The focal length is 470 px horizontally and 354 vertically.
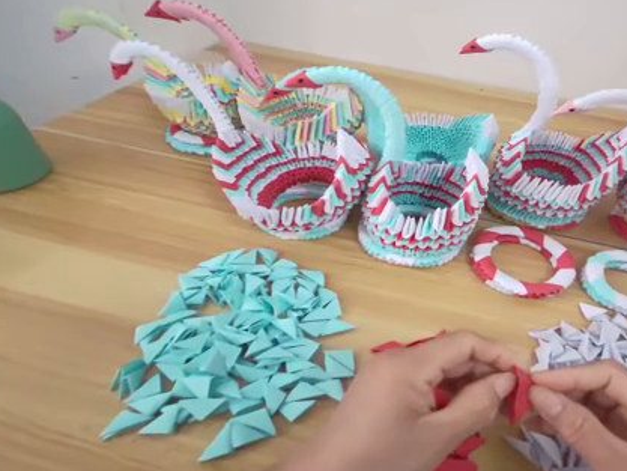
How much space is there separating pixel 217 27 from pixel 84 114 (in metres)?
0.27

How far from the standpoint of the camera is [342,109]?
0.44 metres

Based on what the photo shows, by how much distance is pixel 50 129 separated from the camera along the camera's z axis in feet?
2.03

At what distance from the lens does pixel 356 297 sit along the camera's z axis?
414mm

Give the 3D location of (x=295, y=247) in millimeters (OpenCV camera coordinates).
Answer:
(-12, 13, 455)

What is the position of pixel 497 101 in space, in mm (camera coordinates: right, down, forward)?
(290, -280, 679)

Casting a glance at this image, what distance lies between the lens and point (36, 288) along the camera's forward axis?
44.3 cm

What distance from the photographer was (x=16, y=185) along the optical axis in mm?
517

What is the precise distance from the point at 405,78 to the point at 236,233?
1.384 feet

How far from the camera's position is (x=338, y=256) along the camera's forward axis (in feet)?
1.46

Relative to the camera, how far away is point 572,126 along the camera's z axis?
1.864ft

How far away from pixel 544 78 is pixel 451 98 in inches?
14.84

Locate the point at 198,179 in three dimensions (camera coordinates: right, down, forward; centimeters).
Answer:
(-11.7, -8.2, 53.7)

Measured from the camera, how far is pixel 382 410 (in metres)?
0.24

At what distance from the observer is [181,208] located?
1.644 ft

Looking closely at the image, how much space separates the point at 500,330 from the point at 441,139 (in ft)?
0.89
